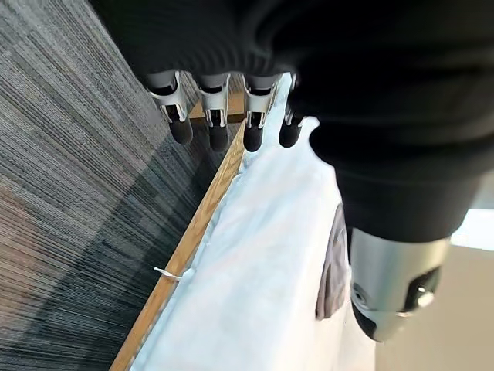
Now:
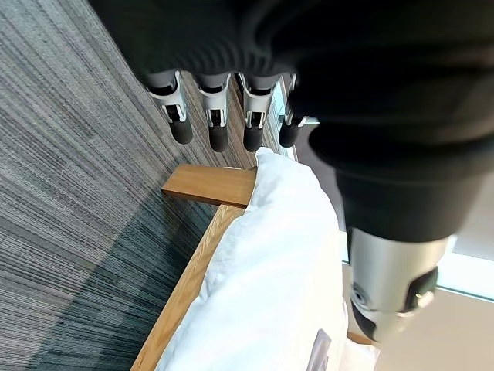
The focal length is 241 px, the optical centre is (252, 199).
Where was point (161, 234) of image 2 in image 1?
[187, 163]
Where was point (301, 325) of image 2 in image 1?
[326, 177]
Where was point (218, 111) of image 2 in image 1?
on the gripper
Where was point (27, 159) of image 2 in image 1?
[81, 58]
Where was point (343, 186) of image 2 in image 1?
on the gripper
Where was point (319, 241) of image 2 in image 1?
hidden
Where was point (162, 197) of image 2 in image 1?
hidden
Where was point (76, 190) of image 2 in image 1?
[119, 98]
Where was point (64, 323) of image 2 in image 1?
[112, 220]
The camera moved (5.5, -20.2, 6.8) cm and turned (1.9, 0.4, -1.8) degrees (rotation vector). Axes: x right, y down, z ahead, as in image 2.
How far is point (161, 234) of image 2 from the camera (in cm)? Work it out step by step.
Match in image 1: (187, 163)
Lens distortion: small
With the camera's turn undone = (187, 163) rotated by (-1.9, -0.4, 1.8) degrees = (187, 169)
Shift in y = 169 - 234 = -65 px
Pixels from centre = 169 - 199 = -30 px
Depth = (focal length · move down - pixels from centre · move ahead) / shift = (241 · (-20.2) - (-30) · 6.8) / (-65) = (-4868.2 - (-204)) / (-65) = -4664.2 / (-65) = 71.8 cm
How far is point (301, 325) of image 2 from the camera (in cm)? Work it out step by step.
Match in image 1: (326, 177)
Lens distortion: small
With the camera's turn undone = (326, 177) rotated by (-1.9, -0.4, 1.8) degrees = (325, 187)
Shift in y = 187 - 325 = -138 px
Pixels from centre = 187 - 199 = -12 px
Depth = (focal length · move down - pixels from centre · move ahead) / shift = (241 · (-20.2) - (-12) · 6.8) / (-138) = (-4868.2 - (-81.6)) / (-138) = -4786.6 / (-138) = 34.7 cm
